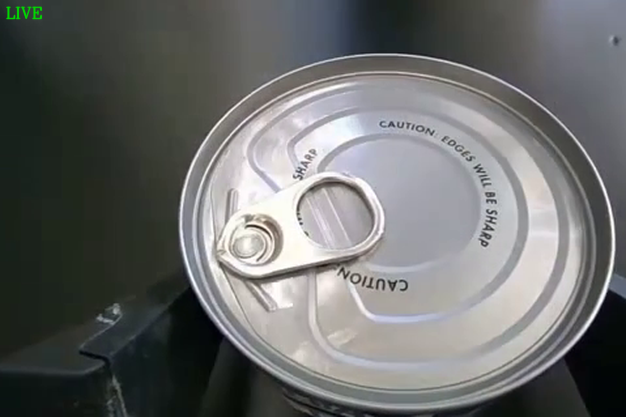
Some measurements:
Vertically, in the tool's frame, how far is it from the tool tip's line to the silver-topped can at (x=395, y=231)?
2.0 cm up.
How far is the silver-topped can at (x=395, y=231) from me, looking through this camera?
8.6 cm.
